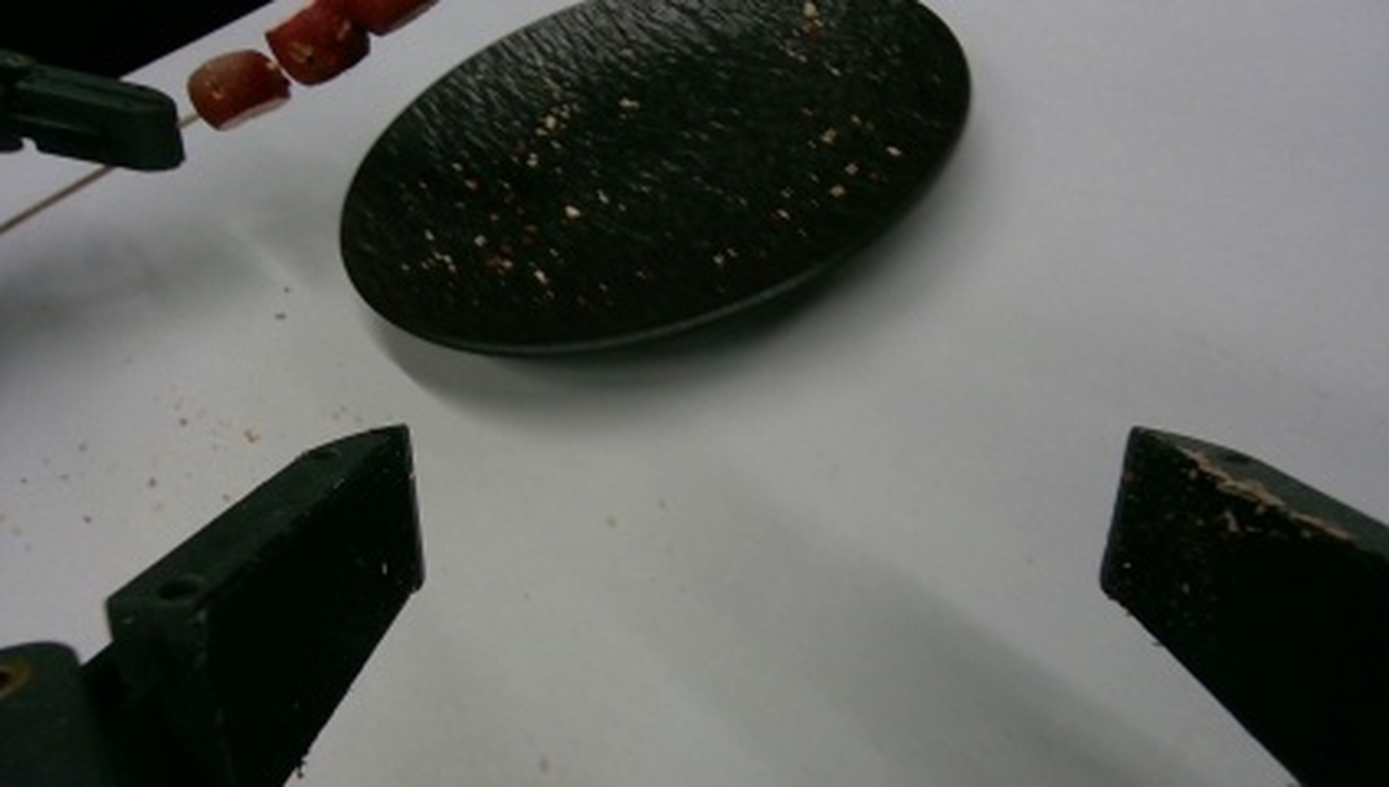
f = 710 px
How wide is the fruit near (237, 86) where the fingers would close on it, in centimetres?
Something like 2.0 cm.
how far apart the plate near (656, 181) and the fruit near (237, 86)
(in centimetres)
About 13.8 cm apart.
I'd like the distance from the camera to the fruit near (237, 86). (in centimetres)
Its depth is about 22.7 cm.
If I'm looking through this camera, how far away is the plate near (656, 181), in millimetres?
233 mm, roughly.
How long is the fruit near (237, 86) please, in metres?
I'd guess 0.029 m.
